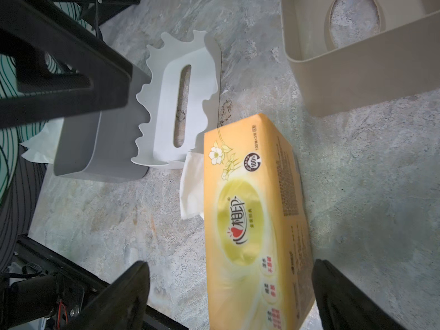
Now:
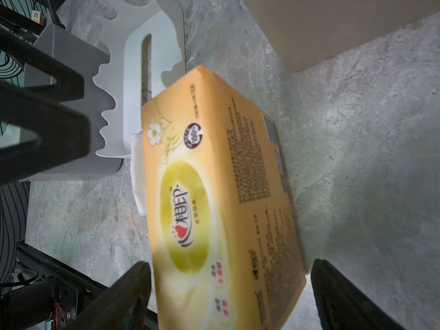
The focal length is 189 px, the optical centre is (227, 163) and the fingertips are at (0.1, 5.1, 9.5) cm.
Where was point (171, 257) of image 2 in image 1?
[226, 251]
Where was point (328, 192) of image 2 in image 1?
[339, 217]
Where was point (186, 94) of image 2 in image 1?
[248, 131]
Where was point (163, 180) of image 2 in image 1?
[222, 192]
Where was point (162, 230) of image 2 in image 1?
[218, 230]
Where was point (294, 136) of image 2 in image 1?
[312, 168]
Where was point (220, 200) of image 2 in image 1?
[272, 212]
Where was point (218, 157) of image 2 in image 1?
[271, 180]
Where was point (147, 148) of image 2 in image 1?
[208, 165]
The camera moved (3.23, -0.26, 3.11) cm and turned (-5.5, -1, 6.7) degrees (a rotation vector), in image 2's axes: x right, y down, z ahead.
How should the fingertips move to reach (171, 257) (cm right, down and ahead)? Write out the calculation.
Match in image 1: (226, 251)
Lens distortion: small
Without the rotation = (226, 251) rotated by (5.5, 1, -6.7) degrees = (238, 229)
Disparity in x = 238 − 171 = 67 px
Pixels from centre = 238 − 227 = 11 px
Depth = (focal length × move right − pixels from centre × move ahead) ÷ disparity = (189 × 3.23 − 11 × 3.11) ÷ 67 = (610.47 − 34.21) ÷ 67 = 576.26 ÷ 67 = 8.6 cm
Right of the camera ≈ -2.6 cm
Down from the camera ≈ 4.0 cm
From the fingertips = (right, down, depth) − fingertips = (-2.6, 4.0, 8.6) − (0.1, 5.1, 9.5) = (-2.7, -1.1, -0.9) cm
Between the fingers? maybe
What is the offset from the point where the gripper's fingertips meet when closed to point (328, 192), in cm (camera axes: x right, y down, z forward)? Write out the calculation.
Match in image 1: (339, 217)
Lens distortion: small
Without the rotation = (339, 217) rotated by (5.5, 1, -6.7) degrees = (346, 185)
Disparity in x = 346 − 328 = 18 px
Pixels from centre = 346 − 227 = 119 px
Depth = (focal length × move right − pixels from centre × move ahead) ÷ disparity = (189 × 3.23 − 119 × 3.11) ÷ 18 = (610.47 − 370.09) ÷ 18 = 240.38 ÷ 18 = 13.4 cm
Right of the camera = (x − centre x) × depth ÷ focal length = (328 − 227) × 13.4 ÷ 189 = 7.2 cm
Down from the camera = (y − centre y) × depth ÷ focal length = (192 − 163) × 13.4 ÷ 189 = 2.1 cm
From the fingertips = (right, down, depth) − fingertips = (7.2, 2.1, 13.4) − (0.1, 5.1, 9.5) = (7.1, -3.0, 3.9) cm
Between the fingers? no
